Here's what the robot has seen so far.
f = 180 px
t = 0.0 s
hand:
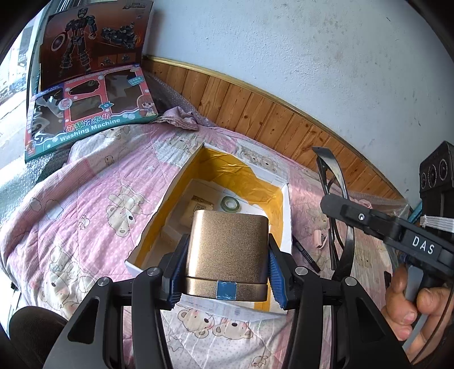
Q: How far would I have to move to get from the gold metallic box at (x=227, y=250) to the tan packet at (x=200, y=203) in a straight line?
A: 30.5cm.
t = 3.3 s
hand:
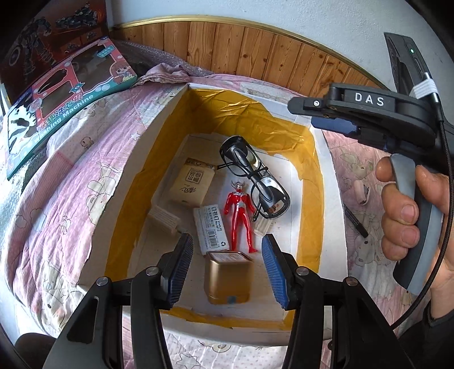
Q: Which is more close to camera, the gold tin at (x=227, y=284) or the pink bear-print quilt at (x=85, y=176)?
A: The gold tin.
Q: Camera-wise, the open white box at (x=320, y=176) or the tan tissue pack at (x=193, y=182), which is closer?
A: The open white box.
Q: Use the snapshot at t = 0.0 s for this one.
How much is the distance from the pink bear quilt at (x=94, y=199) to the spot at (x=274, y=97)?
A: 67.9cm.
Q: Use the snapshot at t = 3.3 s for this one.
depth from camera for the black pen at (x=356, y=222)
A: 28.4cm.
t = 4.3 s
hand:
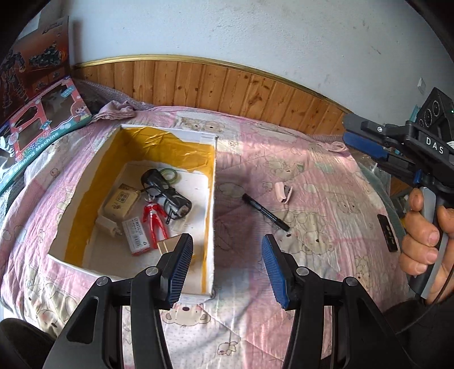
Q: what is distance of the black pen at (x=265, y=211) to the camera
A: 39.6cm.
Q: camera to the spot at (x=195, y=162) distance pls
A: 40.9cm.
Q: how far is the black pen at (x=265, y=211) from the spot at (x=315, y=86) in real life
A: 58.1cm.
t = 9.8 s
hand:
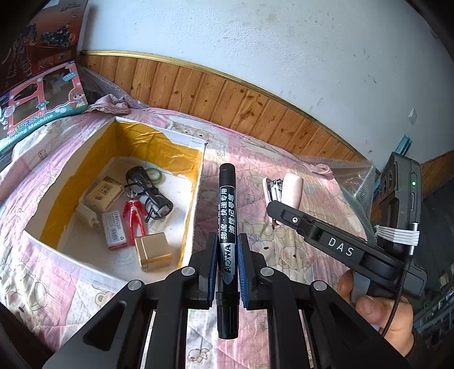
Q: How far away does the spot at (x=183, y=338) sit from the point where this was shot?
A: 4.5cm.
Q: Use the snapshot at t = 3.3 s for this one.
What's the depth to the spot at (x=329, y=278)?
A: 13.7cm.
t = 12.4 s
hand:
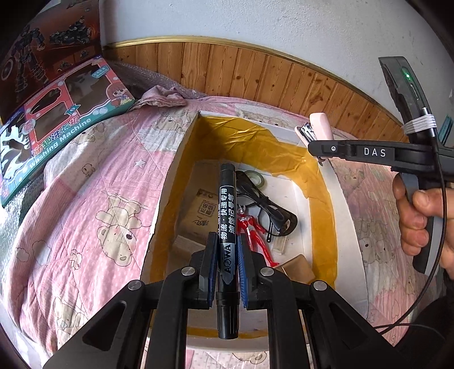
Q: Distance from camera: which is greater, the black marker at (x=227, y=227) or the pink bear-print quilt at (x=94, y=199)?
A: The pink bear-print quilt.
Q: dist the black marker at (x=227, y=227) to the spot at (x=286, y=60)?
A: 59.0cm.
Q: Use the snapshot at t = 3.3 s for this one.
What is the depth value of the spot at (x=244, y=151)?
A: 26.7cm.
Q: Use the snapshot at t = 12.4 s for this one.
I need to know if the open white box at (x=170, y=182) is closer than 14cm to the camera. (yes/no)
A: No.
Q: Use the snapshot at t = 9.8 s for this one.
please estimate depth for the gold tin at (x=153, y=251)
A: 23.7cm.
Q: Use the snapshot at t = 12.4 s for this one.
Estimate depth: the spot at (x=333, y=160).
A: 47.4cm.
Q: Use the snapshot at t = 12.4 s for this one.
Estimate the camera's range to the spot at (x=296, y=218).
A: 27.8cm.
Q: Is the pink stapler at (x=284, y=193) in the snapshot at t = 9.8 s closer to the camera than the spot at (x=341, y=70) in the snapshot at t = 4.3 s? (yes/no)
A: Yes.
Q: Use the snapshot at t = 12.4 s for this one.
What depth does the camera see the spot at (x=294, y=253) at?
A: 27.0cm.
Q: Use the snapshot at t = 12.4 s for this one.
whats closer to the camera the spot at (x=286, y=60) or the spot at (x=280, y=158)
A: The spot at (x=280, y=158).
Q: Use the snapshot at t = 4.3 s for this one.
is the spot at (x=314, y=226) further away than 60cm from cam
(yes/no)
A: No.
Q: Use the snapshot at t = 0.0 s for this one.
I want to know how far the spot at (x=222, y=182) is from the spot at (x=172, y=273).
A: 38.4cm.
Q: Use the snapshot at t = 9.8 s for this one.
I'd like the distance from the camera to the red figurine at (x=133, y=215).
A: 29.8cm.
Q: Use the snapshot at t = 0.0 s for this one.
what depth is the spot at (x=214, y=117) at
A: 69.2cm.
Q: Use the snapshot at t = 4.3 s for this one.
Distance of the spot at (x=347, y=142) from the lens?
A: 16.7cm.
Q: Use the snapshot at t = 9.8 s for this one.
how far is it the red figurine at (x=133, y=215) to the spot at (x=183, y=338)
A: 30.1cm.
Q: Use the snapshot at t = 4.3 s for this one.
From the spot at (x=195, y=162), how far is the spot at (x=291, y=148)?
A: 41.2cm.
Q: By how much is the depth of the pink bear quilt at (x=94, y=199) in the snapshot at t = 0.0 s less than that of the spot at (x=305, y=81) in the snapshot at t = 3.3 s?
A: 16.0cm.
